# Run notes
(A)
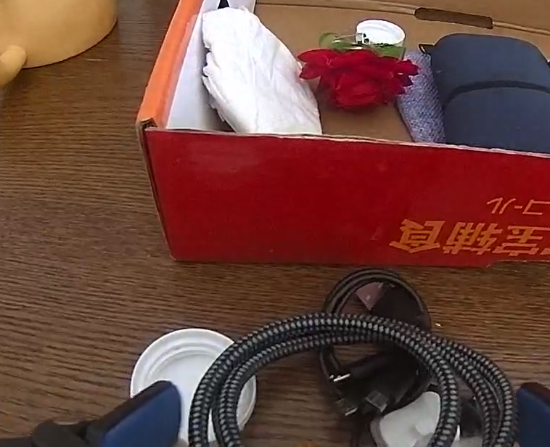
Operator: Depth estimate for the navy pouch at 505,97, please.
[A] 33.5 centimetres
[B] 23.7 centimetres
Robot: [B] 23.7 centimetres
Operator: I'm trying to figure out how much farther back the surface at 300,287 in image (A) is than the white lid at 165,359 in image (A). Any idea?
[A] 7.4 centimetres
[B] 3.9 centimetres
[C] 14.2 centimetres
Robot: [B] 3.9 centimetres
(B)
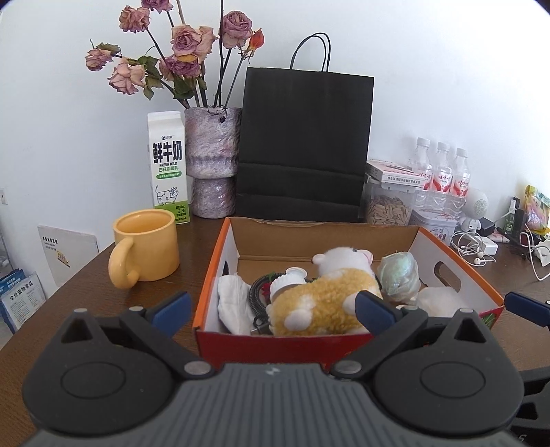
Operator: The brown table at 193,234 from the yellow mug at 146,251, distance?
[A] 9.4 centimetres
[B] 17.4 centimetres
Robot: [B] 17.4 centimetres
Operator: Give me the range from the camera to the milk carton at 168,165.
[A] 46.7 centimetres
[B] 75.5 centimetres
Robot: [A] 46.7 centimetres
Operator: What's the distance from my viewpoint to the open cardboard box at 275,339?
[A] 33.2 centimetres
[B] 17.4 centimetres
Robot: [B] 17.4 centimetres
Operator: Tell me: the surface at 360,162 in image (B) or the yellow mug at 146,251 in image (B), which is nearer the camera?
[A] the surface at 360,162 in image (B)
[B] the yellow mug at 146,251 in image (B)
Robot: [B] the yellow mug at 146,251 in image (B)
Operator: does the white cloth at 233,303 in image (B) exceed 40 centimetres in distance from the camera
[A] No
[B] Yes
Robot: [A] No
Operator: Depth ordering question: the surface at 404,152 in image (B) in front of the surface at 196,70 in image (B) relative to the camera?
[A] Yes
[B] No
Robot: [B] No
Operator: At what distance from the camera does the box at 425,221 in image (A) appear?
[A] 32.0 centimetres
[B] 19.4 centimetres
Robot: [B] 19.4 centimetres
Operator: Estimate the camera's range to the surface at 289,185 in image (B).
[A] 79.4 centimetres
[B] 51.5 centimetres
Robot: [B] 51.5 centimetres
